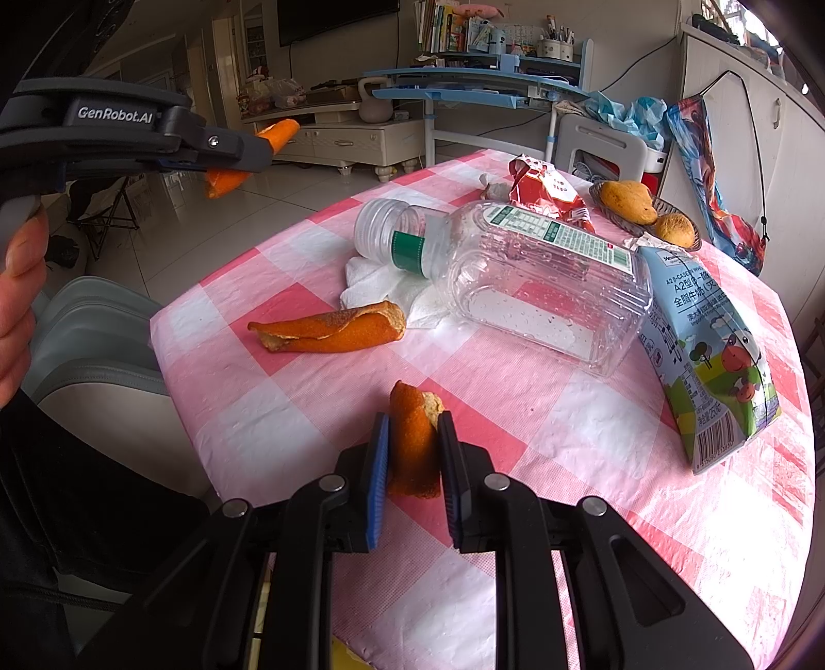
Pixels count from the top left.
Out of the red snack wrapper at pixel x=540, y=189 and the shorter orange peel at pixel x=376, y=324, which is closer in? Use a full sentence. Out of the red snack wrapper at pixel x=540, y=189 and the shorter orange peel at pixel x=376, y=324, closest to the camera is the shorter orange peel.
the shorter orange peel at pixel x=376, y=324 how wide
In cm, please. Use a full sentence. To fit around the shorter orange peel at pixel x=376, y=324, the fingers should spread 1.9 centimeters.
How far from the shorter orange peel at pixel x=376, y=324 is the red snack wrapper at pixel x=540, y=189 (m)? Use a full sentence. The distance from the red snack wrapper at pixel x=540, y=189 to the shorter orange peel at pixel x=376, y=324 is 0.191 meters.
